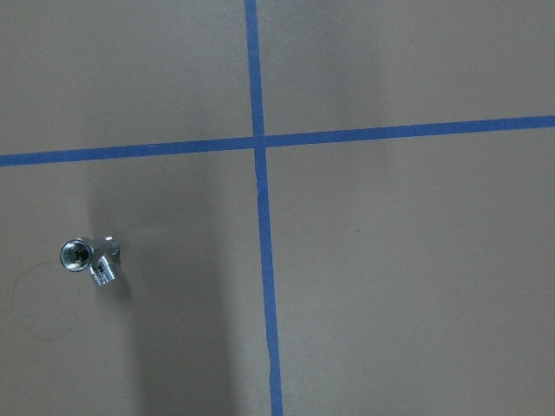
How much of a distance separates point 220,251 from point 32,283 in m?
0.172

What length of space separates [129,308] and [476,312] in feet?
1.018

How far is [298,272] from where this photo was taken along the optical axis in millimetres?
357

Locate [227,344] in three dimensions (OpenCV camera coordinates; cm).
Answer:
(-4.5, 12.4, 35.8)

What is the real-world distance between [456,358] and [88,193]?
0.361 metres

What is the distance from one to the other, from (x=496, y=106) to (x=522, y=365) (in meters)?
0.233

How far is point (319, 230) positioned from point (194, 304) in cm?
13.0

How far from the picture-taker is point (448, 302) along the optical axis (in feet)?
1.171

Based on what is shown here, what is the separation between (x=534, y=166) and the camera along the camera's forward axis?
354mm

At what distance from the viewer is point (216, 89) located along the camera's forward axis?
355 millimetres

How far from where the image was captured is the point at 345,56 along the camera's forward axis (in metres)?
0.354

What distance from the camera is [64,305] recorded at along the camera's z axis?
358mm

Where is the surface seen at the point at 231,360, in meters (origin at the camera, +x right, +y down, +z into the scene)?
(-0.042, 0.138, 0.358)

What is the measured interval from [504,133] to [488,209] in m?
0.069

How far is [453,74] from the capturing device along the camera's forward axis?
0.353 meters

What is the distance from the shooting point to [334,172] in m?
0.355

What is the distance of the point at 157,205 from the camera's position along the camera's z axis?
1.170 ft

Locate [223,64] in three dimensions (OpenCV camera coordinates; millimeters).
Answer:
(-48, -126, 354)
